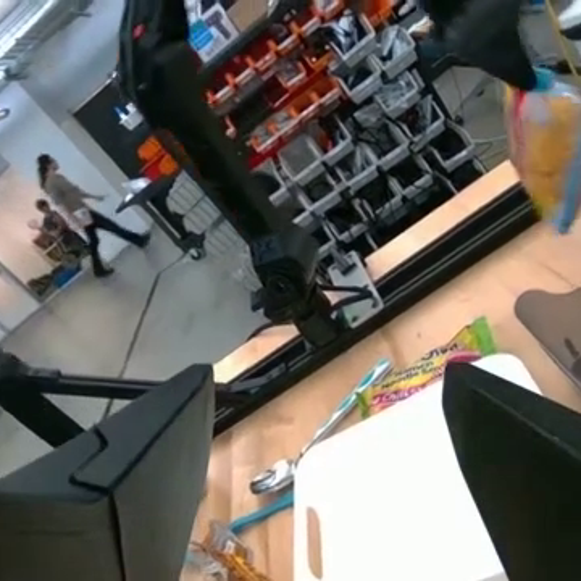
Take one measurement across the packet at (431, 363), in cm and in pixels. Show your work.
Physical size: about 14.3 cm
Endpoints: (360, 401), (492, 332)
Apparent size = sqrt((492 - 360)^2 + (401 - 332)^2) = 149 px
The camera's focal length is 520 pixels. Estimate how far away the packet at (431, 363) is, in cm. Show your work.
Distance from the camera = focal length * physical size / apparent size = 520 * 14.3 / 149 = 49.9 cm
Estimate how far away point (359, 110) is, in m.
2.146
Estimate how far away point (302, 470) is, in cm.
42.4
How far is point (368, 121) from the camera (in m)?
2.167
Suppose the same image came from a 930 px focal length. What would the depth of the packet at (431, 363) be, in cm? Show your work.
Distance from the camera = focal length * physical size / apparent size = 930 * 14.3 / 149 = 89.3 cm
